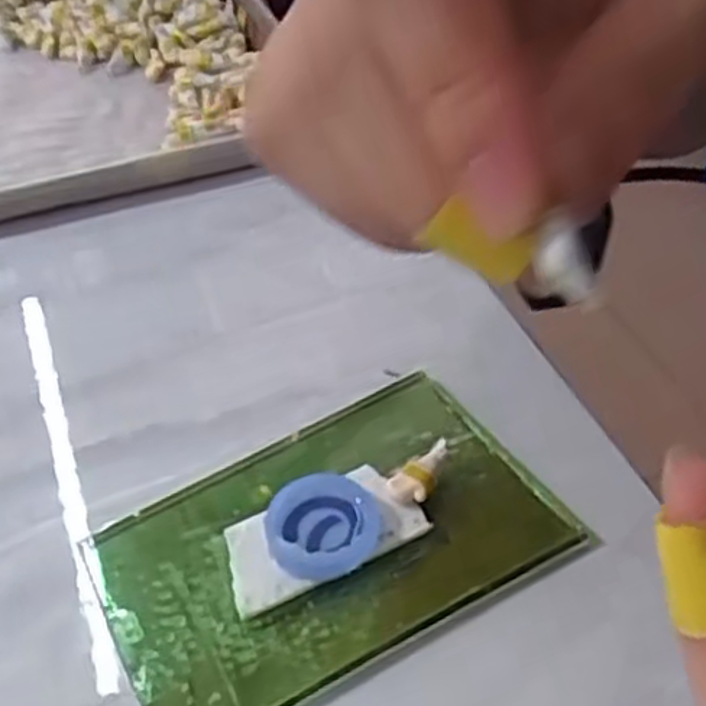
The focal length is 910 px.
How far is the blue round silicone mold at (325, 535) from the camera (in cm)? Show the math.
Edge pixels: (263, 528), (387, 528)
Real span ≈ 2.9 cm
Apparent span = 387 - 263 = 124 px
Distance from the camera = focal length * real span / apparent span = 910 * 2.9 / 124 = 21.3 cm
